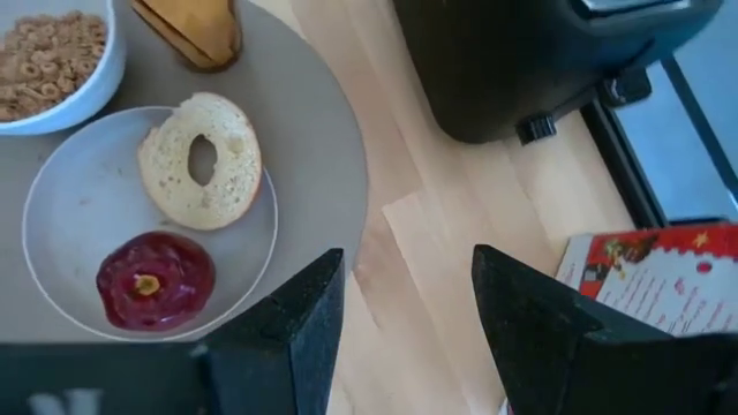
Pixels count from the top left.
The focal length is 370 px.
Operator: Report the depth value at the point at column 205, row 198.
a) 29.4 centimetres
b) 51.6 centimetres
Robot: a) 29.4 centimetres
Operator: So which is further, the point at column 405, row 57 or the point at column 197, row 302?
a) the point at column 405, row 57
b) the point at column 197, row 302
Robot: a) the point at column 405, row 57
Operator: Can you tell how far the point at column 488, row 283 is from the camera?
a) 44.1 centimetres
b) 9.2 centimetres
c) 20.2 centimetres
d) 96.4 centimetres
Robot: b) 9.2 centimetres
Operator: hey which is further back, the point at column 624, row 104 or the point at column 609, row 188
a) the point at column 609, row 188
b) the point at column 624, row 104
Robot: a) the point at column 609, row 188
Operator: Report the depth value at the point at column 677, row 286.
a) 18.1 centimetres
b) 26.4 centimetres
Robot: b) 26.4 centimetres
Operator: How far does the point at column 405, row 57 sit from the point at column 488, row 283?
a) 48.5 centimetres
b) 32.5 centimetres
c) 21.8 centimetres
Robot: b) 32.5 centimetres
Operator: Please determine how far apart the point at column 609, row 188 and the point at column 205, row 198 are.
a) 38.8 centimetres
b) 3.9 centimetres
c) 18.0 centimetres
d) 8.4 centimetres
Robot: a) 38.8 centimetres
